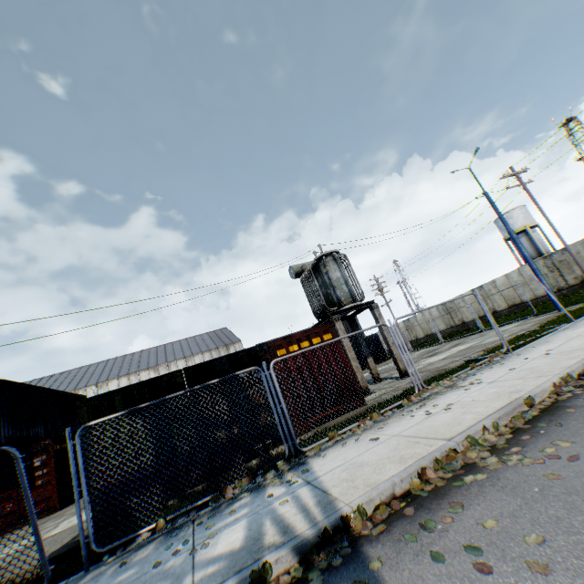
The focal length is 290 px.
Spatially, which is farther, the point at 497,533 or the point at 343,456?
the point at 343,456

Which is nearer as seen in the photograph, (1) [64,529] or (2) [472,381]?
(2) [472,381]

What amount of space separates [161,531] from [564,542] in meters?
5.47

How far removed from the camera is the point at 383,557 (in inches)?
110

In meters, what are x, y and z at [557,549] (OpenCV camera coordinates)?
(1.99, 1.92, 2.18)

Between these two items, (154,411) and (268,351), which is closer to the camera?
(154,411)

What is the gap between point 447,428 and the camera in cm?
487

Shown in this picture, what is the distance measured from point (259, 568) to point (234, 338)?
5411 cm

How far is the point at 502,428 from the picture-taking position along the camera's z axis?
450 cm

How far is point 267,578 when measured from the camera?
3002 mm

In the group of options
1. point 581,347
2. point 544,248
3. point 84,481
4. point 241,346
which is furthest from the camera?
point 241,346

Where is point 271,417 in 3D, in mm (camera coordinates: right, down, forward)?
(-614, 3753, 8734)

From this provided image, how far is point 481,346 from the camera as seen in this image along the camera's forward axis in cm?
1353

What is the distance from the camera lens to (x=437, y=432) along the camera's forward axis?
4.88 metres

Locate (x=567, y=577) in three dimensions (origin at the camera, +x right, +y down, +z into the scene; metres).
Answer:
(1.84, 1.91, 1.96)

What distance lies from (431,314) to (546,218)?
56.9 feet

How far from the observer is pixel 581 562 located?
79.4 inches

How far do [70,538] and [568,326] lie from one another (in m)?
16.0

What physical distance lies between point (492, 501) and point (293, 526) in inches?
87.9

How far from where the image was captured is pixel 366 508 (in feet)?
11.6

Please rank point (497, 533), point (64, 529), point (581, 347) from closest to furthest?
point (497, 533) → point (581, 347) → point (64, 529)

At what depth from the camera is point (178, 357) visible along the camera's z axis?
50750mm

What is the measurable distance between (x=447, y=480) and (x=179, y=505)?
18.8 ft
